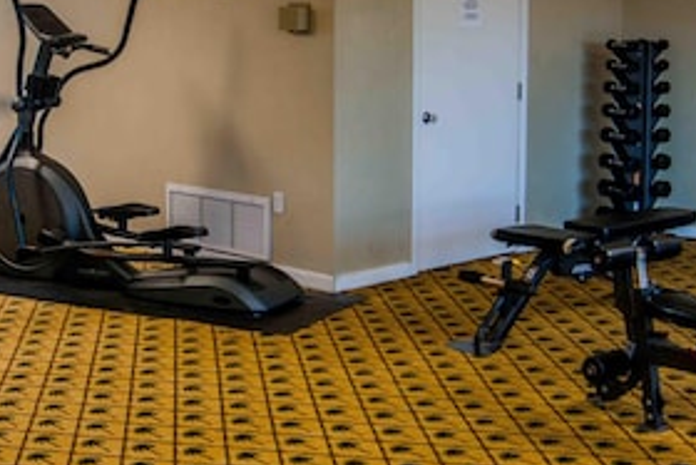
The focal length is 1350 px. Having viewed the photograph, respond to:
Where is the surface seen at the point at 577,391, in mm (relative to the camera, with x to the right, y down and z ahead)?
(895, 623, 5443)

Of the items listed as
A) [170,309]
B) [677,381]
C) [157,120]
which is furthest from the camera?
[157,120]

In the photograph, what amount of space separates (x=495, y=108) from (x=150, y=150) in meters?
2.07

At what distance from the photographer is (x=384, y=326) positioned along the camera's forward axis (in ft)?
21.1

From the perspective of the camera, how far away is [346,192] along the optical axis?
23.3 ft

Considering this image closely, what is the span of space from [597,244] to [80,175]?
4254 millimetres

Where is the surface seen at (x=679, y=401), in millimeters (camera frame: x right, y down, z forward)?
(1266, 647, 5368)

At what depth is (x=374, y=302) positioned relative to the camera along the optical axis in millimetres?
6928

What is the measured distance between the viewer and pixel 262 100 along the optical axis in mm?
7320

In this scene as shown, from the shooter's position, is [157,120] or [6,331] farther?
[157,120]

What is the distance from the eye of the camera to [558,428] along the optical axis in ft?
16.4

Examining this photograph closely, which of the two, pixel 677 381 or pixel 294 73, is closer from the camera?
pixel 677 381

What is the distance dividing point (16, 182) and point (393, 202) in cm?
206

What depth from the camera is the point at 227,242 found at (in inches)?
300

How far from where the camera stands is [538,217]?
8.47 metres

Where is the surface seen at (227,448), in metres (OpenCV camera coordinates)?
(-0.42, 0.75, 4.71)

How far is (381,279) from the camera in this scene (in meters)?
7.37

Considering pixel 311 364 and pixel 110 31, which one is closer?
pixel 311 364

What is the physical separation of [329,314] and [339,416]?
5.23 feet

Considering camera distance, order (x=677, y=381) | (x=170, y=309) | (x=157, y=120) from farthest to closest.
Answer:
(x=157, y=120) > (x=170, y=309) > (x=677, y=381)

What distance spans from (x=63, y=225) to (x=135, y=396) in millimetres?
2075

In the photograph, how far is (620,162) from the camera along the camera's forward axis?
8.44 m

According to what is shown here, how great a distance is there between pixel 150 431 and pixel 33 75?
3.03 m
